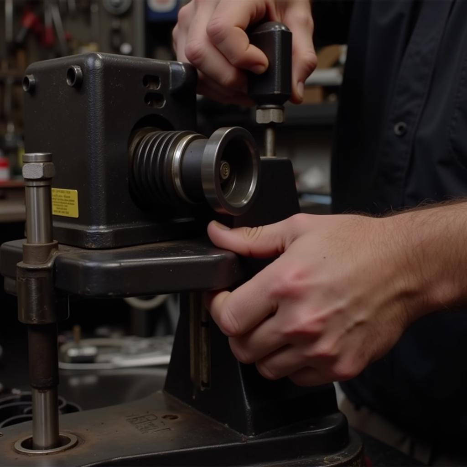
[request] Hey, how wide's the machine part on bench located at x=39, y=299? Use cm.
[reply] About 1.9 cm.
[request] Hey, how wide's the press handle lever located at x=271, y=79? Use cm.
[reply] About 2.7 cm.
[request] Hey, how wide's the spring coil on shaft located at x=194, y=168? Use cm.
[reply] About 4.1 cm.
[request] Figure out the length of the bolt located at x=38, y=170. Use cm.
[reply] About 1.7 cm.
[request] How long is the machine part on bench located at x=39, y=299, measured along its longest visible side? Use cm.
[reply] About 16.3 cm.
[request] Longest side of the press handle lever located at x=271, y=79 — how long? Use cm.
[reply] About 8.6 cm.
